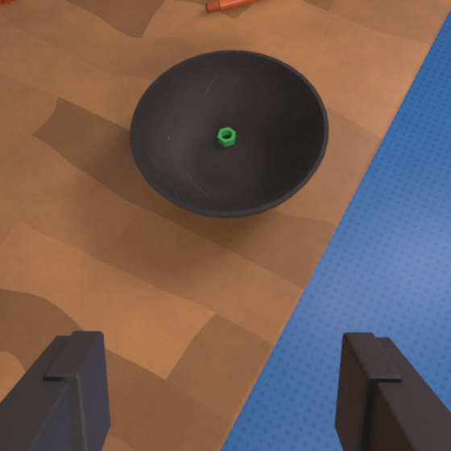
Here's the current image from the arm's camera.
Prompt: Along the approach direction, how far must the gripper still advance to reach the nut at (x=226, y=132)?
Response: 25.8 centimetres

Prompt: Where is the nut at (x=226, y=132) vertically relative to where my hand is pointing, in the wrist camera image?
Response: up: 4.5 centimetres

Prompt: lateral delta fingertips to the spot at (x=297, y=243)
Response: right: 5.4 centimetres

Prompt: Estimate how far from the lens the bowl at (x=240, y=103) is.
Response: 34.4 centimetres

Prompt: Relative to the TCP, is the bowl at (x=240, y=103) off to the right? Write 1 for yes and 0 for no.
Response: 1

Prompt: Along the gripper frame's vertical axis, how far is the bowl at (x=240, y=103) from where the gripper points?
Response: up: 6.8 centimetres

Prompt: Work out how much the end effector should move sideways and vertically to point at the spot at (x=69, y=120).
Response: left: 13.3 centimetres; up: 5.4 centimetres

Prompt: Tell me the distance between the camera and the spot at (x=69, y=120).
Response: 36.1 centimetres

